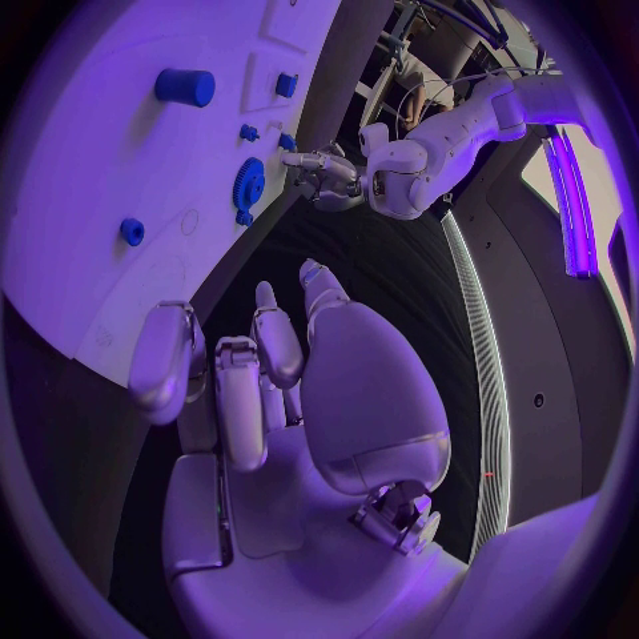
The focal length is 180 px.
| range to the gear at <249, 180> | 193 mm |
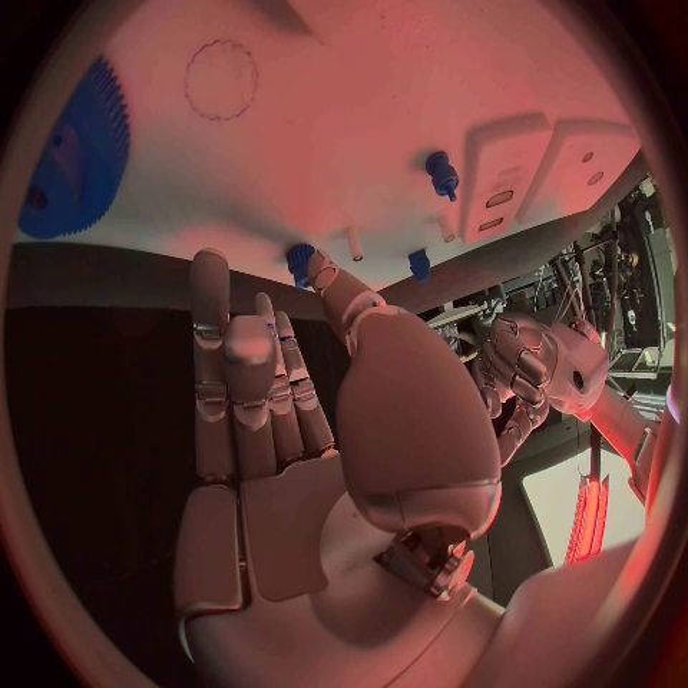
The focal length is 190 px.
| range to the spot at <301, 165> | 70 mm |
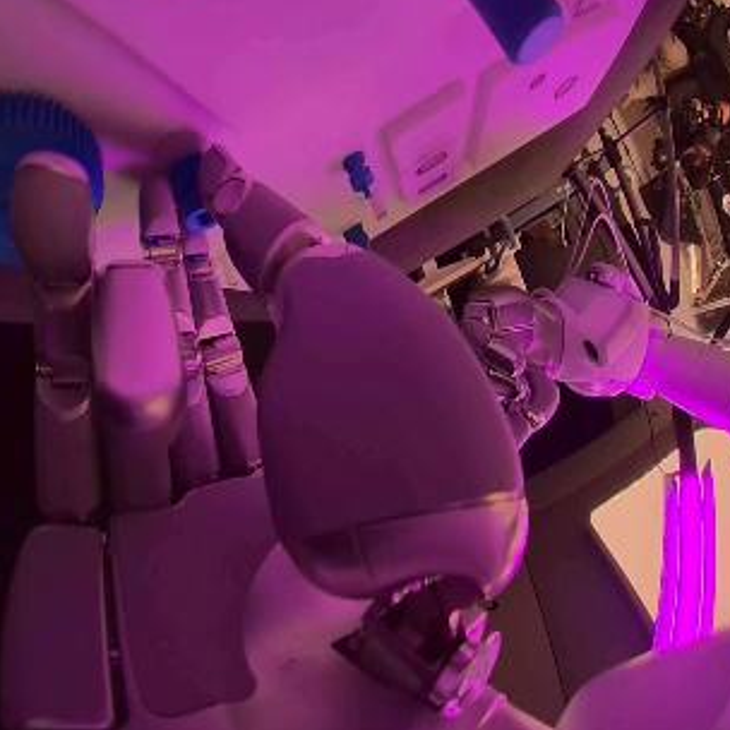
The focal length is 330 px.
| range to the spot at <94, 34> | 40 mm |
